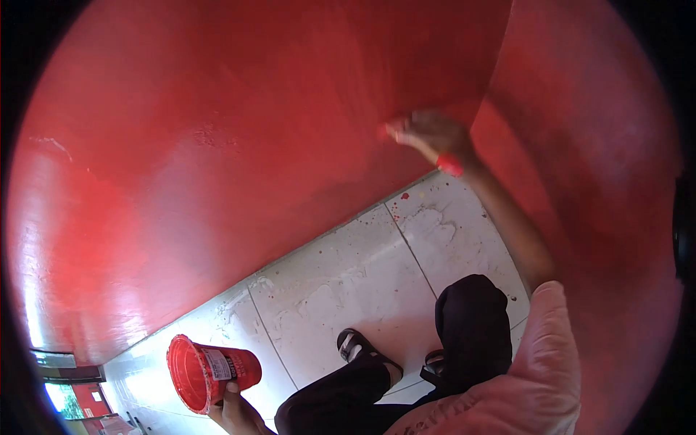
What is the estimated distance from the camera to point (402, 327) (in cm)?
64.2

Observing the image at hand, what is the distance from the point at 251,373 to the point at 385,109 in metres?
0.415

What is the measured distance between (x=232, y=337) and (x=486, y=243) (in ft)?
3.342

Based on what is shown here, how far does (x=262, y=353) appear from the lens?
71.7 cm

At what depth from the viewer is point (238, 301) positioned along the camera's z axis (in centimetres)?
78.5

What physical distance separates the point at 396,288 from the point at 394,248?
127 millimetres

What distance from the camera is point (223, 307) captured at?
79.8 cm

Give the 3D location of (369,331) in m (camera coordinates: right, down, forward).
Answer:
(0.067, 0.337, 0.661)

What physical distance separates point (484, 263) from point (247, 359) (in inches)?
26.86

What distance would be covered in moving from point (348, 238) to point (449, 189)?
37.5 cm

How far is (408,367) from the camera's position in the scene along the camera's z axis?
602 millimetres

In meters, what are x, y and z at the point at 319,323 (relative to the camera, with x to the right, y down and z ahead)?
(-0.096, 0.326, 0.698)

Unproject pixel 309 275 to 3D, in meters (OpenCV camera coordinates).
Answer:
(-0.131, 0.166, 0.740)

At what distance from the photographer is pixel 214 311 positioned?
0.802 m

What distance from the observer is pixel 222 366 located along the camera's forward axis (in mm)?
175

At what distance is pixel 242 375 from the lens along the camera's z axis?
19.5cm

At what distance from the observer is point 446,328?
1.199 ft
